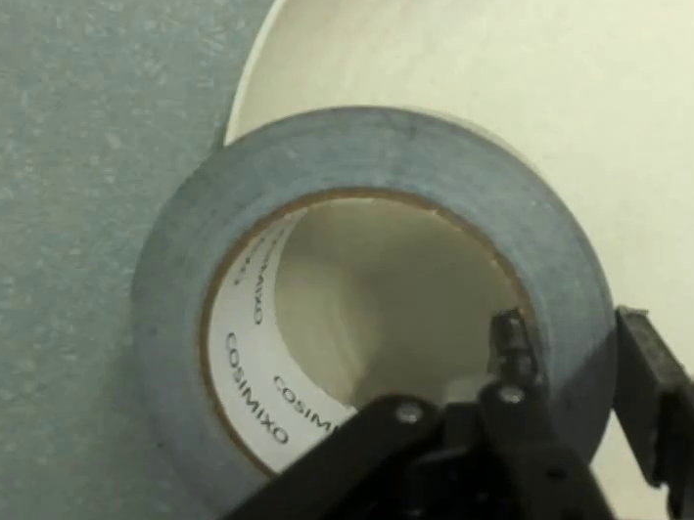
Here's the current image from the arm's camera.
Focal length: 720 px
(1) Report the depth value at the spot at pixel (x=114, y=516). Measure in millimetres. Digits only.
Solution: 310
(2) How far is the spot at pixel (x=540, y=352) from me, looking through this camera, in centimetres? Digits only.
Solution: 16.0
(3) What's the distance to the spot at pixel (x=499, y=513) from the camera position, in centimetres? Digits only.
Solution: 10.3
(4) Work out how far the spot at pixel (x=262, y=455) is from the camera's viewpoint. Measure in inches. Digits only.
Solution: 7.2
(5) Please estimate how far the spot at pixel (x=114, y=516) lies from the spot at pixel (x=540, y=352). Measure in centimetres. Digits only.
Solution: 22.2
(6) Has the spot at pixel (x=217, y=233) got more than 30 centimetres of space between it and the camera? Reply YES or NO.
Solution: NO
